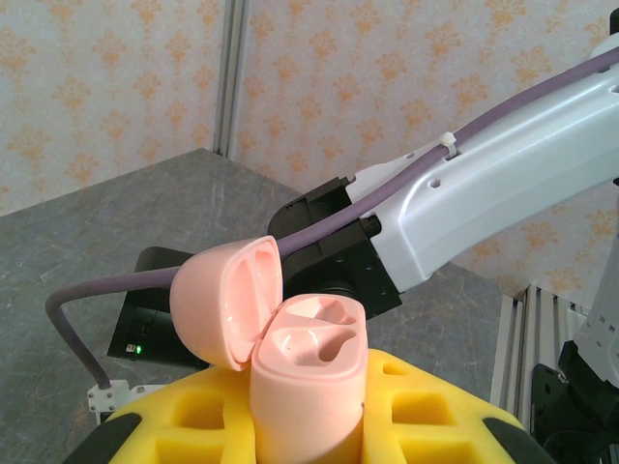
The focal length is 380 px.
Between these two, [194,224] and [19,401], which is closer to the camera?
[19,401]

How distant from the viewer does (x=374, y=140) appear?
74.8 cm

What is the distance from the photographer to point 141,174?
73.3 centimetres

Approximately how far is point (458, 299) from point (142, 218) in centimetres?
53.7

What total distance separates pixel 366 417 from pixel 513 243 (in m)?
0.736

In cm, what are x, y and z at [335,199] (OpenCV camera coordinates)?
(1.8, -2.0, 22.7)

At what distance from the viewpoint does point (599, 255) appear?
0.636 meters

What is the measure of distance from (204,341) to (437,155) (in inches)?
6.66

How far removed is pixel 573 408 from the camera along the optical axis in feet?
1.360

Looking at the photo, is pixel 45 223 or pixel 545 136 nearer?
pixel 545 136

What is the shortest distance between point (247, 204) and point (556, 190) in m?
0.586

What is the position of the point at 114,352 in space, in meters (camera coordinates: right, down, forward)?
(-0.105, 0.066, 0.209)

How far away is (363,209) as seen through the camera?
19.9 cm

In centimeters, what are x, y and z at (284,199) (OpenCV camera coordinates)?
(-4.1, -6.7, 77.4)

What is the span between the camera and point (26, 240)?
0.524 metres

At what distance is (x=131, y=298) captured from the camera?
0.204m

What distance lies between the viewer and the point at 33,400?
356 mm

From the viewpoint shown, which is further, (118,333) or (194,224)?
(194,224)

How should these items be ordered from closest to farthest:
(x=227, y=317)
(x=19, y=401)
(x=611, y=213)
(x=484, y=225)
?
(x=227, y=317) → (x=484, y=225) → (x=19, y=401) → (x=611, y=213)

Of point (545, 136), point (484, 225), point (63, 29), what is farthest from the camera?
point (63, 29)

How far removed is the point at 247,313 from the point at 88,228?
0.590 m

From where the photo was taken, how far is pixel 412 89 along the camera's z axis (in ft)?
2.220

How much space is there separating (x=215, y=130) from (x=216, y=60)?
0.158 m
